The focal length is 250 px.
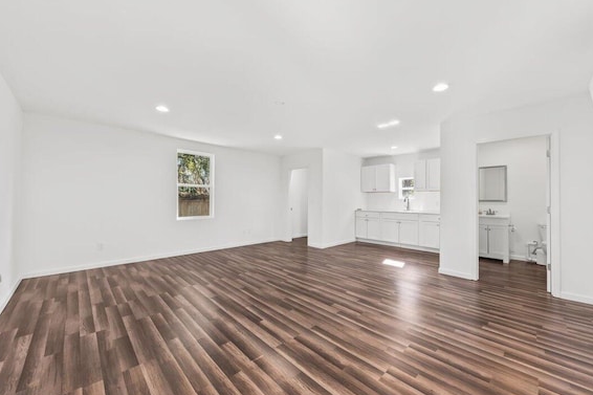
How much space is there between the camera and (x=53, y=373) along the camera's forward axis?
1.85 m

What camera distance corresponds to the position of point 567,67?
2226 millimetres

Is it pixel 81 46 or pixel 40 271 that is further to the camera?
pixel 40 271

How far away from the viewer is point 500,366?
1.74m

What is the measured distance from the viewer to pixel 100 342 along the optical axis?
87.6 inches

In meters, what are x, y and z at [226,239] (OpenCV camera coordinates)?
(-1.71, 1.04, 6.32)

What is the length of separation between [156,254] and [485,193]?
279 inches

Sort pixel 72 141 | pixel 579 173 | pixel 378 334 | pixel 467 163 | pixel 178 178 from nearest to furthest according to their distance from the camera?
1. pixel 378 334
2. pixel 579 173
3. pixel 467 163
4. pixel 72 141
5. pixel 178 178

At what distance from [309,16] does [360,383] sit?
8.23ft

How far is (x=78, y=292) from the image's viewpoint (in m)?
3.39

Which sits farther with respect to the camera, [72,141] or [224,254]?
[224,254]

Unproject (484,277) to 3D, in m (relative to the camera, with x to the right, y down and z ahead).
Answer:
(2.95, 1.24, 3.73)

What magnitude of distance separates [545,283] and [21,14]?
6249 millimetres

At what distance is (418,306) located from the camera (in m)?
2.76

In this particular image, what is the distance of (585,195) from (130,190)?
22.7 ft

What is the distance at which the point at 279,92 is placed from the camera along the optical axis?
302 centimetres

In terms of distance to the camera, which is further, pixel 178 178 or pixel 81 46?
pixel 178 178

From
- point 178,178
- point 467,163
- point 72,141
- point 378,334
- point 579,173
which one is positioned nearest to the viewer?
point 378,334

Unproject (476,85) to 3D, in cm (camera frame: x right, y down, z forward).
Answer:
(202, -126, 265)

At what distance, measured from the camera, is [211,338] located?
87.8 inches

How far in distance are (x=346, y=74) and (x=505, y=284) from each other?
362cm

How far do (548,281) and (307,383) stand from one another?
3.51m

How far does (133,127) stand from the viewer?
15.3 feet
